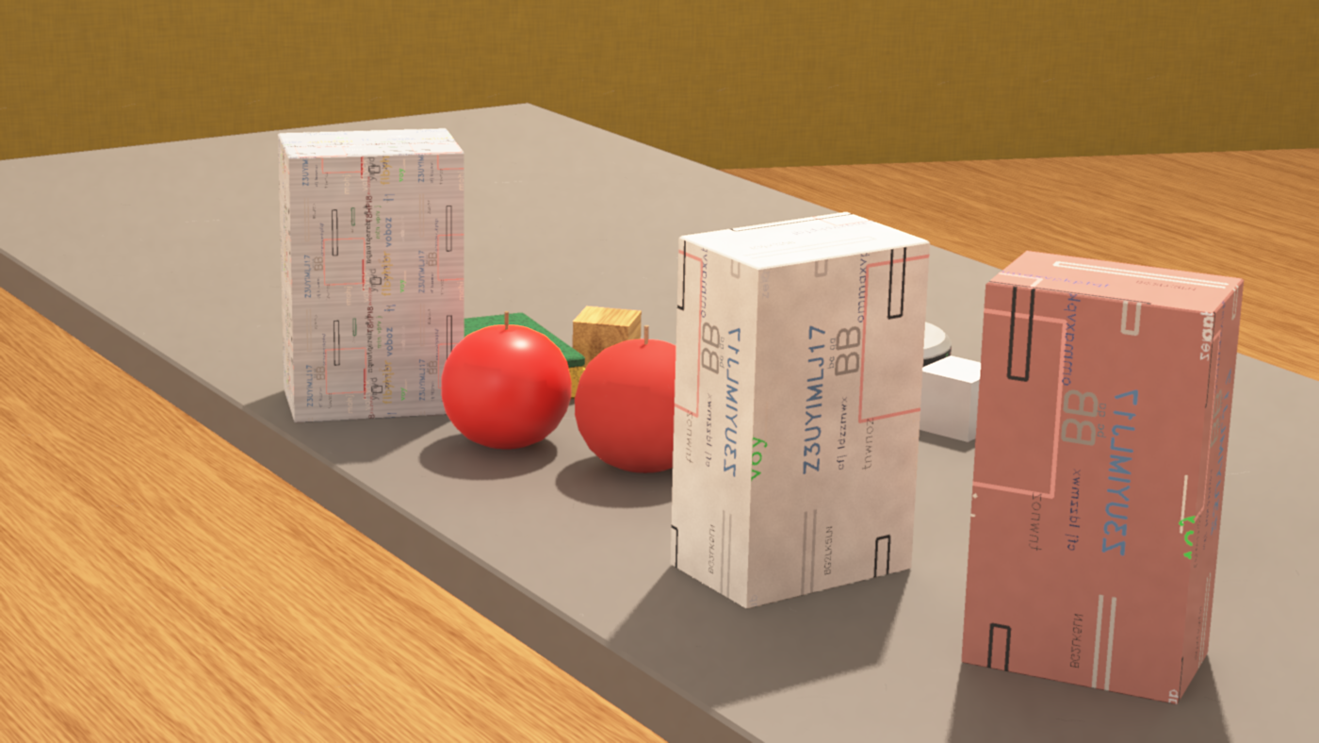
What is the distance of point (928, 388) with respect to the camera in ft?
4.741

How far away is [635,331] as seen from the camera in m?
1.540

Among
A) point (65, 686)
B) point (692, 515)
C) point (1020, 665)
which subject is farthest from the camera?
point (65, 686)

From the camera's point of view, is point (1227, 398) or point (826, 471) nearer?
point (1227, 398)

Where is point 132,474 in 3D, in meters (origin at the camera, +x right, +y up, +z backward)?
(-0.690, -0.135, -3.302)

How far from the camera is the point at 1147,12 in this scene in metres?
5.188

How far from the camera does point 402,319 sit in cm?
143.7

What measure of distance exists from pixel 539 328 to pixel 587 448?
0.494 ft

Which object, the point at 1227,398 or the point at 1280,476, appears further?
the point at 1280,476

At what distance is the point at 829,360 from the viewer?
3.887ft

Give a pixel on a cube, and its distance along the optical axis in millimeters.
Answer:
(951, 398), 1437 millimeters

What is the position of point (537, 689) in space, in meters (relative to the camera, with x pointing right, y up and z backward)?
(-0.131, -0.340, -2.699)

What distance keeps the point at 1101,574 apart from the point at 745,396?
184 mm

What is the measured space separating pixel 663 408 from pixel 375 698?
1405mm

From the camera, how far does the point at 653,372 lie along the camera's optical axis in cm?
134.1

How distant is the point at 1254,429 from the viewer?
1.470 metres

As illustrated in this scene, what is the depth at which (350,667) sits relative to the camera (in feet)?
9.001

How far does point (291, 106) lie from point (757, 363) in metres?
3.756
